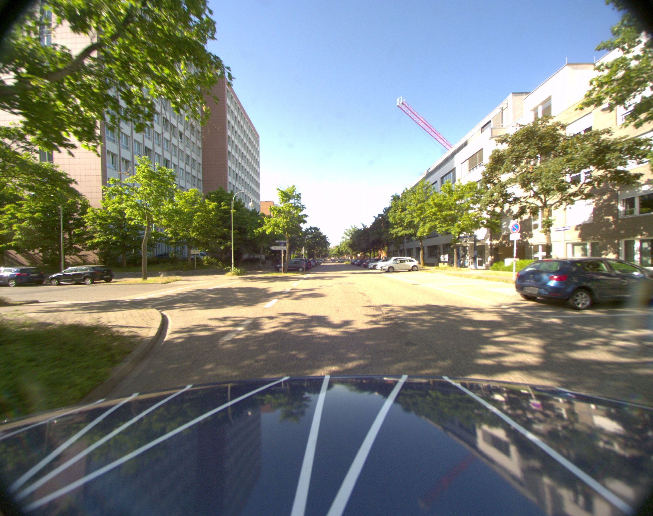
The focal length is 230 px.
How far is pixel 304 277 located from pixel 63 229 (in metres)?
25.7

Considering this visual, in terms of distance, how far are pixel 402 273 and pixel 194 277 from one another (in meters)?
20.4

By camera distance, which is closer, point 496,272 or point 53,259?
point 496,272

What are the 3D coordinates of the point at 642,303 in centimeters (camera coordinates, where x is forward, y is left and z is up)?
(627, -860, -117)

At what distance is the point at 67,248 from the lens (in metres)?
22.8

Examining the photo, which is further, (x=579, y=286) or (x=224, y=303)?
(x=224, y=303)

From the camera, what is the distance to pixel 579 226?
16.3 meters

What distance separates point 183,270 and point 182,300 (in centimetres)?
1576

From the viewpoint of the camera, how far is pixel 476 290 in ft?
37.1

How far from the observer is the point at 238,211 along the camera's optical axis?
1154 inches

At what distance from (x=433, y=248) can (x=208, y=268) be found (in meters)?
35.0

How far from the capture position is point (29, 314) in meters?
7.47

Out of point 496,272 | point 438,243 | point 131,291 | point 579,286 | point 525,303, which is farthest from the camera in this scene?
point 438,243

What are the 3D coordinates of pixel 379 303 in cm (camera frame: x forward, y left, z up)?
(837, -188, -155)

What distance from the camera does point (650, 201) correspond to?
49.7 feet

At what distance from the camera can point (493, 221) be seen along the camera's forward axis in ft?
67.7

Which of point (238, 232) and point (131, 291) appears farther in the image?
point (238, 232)

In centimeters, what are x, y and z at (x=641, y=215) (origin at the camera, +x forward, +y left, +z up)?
(1484, -2033, 293)

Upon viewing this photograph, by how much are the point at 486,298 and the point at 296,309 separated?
732cm

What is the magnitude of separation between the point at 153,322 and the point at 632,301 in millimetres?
12939

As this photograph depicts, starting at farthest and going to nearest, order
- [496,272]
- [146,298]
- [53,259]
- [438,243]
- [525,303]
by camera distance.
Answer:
[438,243] → [53,259] → [496,272] → [146,298] → [525,303]

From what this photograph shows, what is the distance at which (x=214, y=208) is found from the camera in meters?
27.6

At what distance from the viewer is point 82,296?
478 inches
